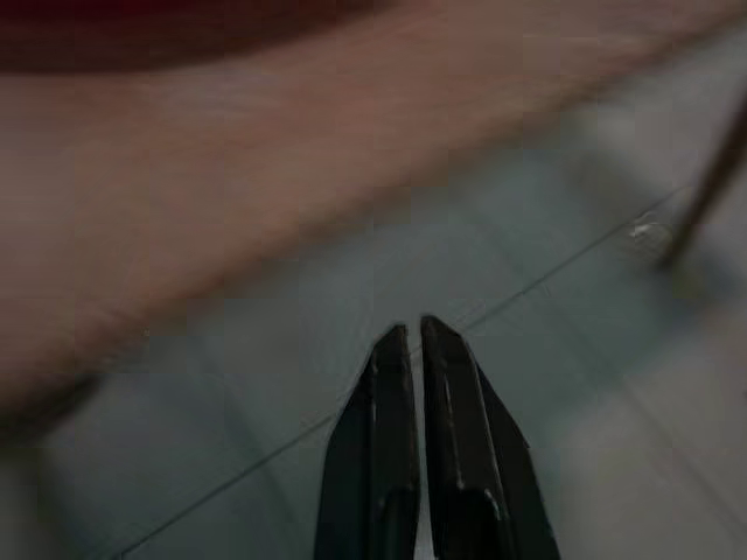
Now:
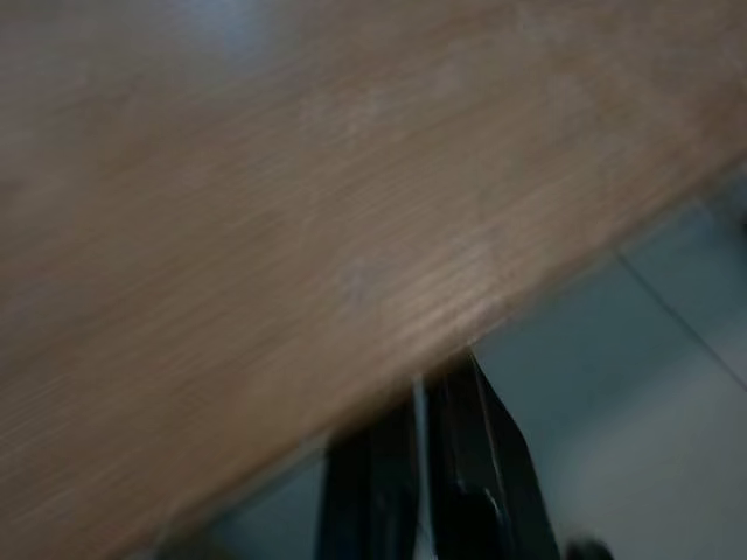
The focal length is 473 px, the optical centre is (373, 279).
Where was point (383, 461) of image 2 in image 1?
moved
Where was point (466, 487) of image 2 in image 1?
on the gripper
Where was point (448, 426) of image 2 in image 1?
on the gripper
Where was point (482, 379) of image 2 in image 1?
on the gripper
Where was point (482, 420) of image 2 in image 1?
on the gripper
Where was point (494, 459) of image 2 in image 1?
on the gripper
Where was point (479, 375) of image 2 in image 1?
on the gripper
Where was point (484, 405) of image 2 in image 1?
on the gripper
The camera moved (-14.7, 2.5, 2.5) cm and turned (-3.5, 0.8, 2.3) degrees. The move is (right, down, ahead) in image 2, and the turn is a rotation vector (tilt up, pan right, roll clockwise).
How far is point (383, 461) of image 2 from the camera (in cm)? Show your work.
Same point in image 1: it moved, so can't triangulate
Depth by eye ≈ 6.8 cm
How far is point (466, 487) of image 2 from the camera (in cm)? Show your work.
Same point in image 1: it moves with the camera, so can't triangulate
Depth by eye ≈ 6.6 cm
